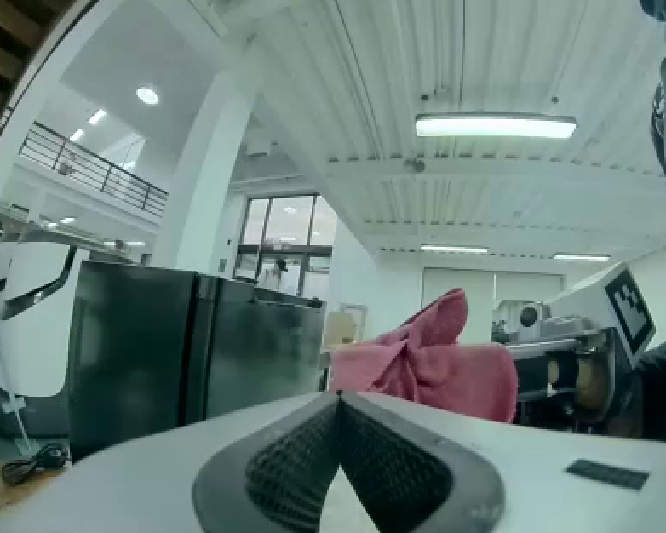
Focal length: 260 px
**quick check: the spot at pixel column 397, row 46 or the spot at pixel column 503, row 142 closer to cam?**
The spot at pixel column 397, row 46

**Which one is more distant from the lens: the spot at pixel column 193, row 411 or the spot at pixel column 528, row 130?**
The spot at pixel column 528, row 130

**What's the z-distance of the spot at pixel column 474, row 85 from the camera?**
~1.59 m

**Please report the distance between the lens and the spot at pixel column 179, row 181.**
~1.31 m

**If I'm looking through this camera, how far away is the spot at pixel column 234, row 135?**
~1.45 m

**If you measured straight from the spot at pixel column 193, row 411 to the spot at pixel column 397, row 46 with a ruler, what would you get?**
~2.15 m

